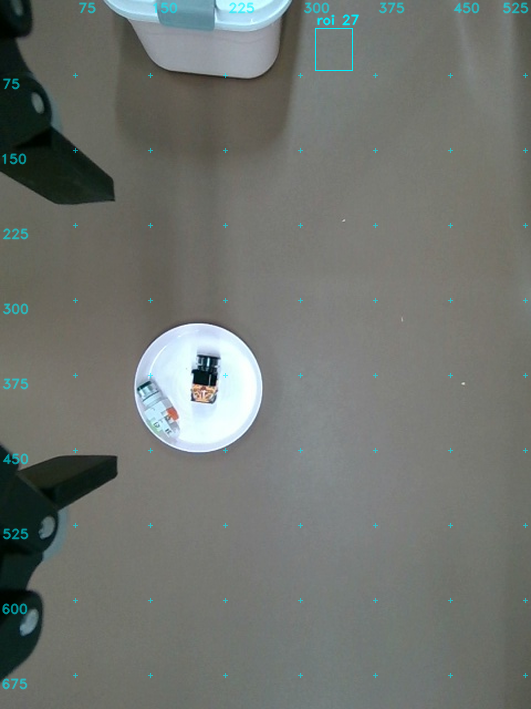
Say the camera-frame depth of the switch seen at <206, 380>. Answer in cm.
60.8

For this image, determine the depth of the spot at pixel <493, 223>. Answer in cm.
61.8

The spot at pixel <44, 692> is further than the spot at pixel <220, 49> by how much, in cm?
8.5

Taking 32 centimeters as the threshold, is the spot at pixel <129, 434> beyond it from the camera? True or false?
true

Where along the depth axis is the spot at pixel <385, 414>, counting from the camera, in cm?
62.2

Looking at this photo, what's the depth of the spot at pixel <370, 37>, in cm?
62.3

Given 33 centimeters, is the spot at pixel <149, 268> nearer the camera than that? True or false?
false

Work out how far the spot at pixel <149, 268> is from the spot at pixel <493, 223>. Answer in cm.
50.8

